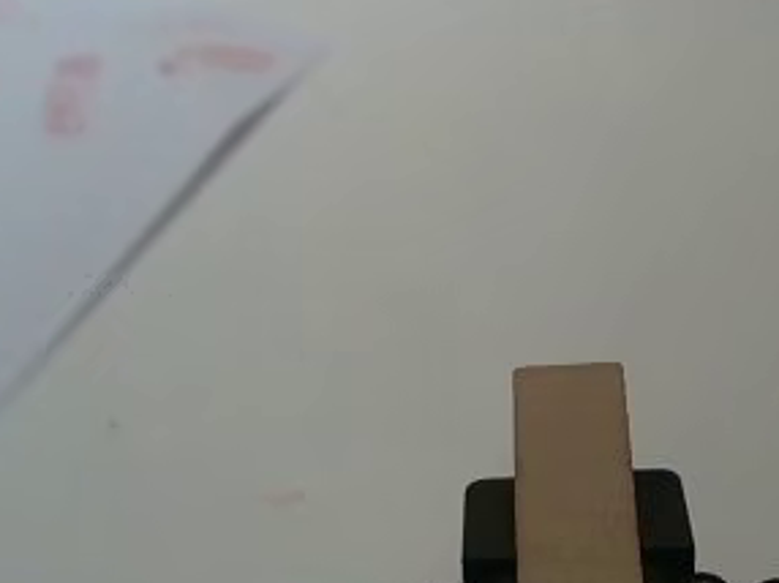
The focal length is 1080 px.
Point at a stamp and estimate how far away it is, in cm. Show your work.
Position in the image: (573, 494)
Endpoints: (517, 535), (639, 529)
Span in the image = √((639 - 517)² + (535 - 529)²) = 122 px
True span ≈ 1.7 cm
Distance = focal length · true span / span in the image = 1080 · 1.7 / 122 = 15.0 cm
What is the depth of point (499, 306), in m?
0.29
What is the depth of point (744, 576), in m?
0.23
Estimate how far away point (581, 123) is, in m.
0.34
